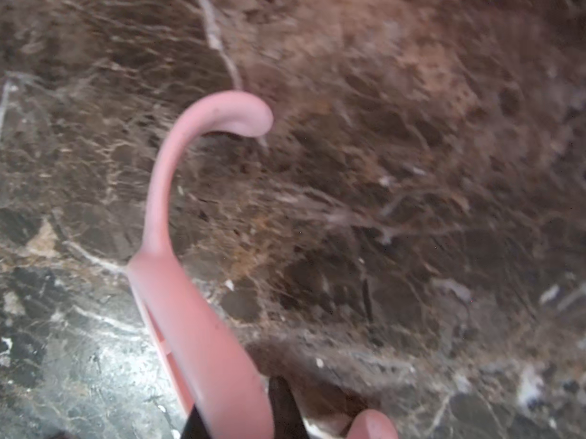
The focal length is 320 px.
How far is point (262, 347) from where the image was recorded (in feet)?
0.43

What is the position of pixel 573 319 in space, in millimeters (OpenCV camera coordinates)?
(103, 35, 140)

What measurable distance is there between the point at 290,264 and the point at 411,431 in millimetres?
79

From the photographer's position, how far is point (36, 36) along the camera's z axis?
10.9 centimetres

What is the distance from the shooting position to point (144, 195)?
11.9 centimetres

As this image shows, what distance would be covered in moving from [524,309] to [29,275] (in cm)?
19.7

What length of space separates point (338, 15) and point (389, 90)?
0.03 meters

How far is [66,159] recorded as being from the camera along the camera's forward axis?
0.377 ft

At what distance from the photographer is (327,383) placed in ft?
0.44

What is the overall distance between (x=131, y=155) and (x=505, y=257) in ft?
0.48

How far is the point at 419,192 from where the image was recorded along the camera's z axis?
5.12 inches

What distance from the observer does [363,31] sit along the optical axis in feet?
0.40

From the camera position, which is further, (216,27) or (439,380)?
(439,380)

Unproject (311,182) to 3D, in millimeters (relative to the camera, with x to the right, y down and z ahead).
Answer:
(6, -14, 126)

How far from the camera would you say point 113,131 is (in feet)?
0.38

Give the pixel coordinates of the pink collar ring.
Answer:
(184, 312)
